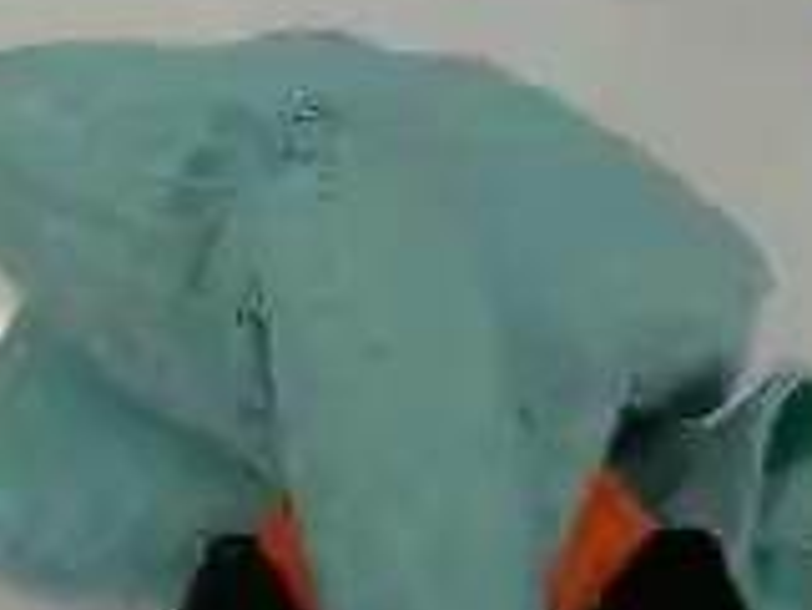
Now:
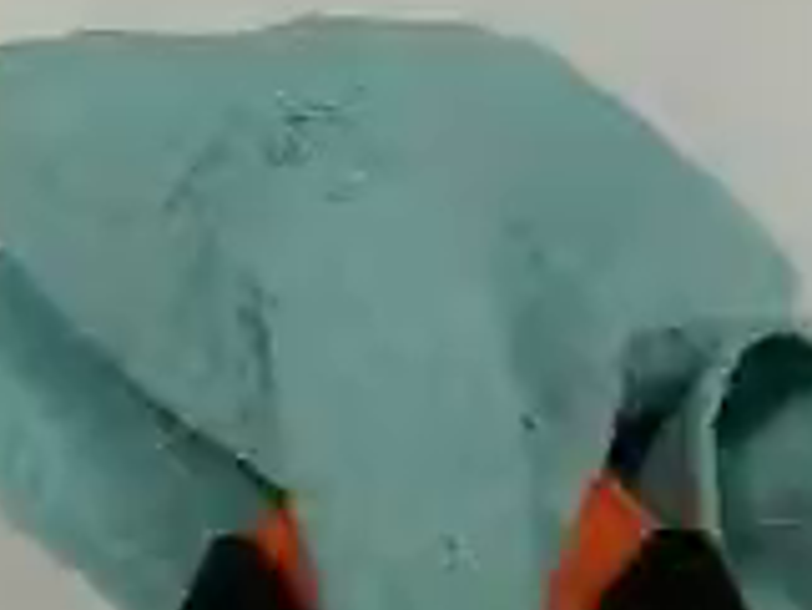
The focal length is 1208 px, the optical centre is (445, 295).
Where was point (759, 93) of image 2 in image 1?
out of view
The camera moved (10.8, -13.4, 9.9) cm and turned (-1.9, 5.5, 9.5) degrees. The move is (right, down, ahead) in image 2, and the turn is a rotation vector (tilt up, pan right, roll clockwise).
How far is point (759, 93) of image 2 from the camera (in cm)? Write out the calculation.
In image 1: out of view, so can't triangulate
Depth: about 26.0 cm
